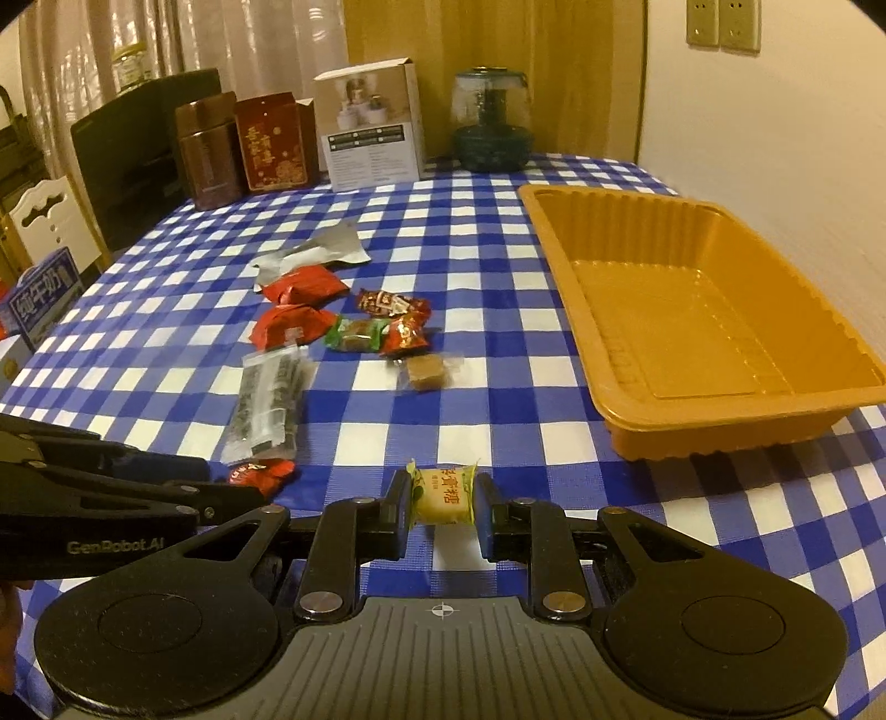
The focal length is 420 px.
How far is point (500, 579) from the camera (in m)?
0.159
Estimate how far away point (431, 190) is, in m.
0.513
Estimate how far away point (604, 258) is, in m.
0.344
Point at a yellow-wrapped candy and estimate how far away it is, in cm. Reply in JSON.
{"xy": [441, 490], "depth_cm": 14.1}
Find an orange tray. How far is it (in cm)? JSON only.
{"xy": [709, 346], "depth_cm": 25.7}
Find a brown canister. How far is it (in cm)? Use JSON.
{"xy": [204, 123], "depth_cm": 47.6}
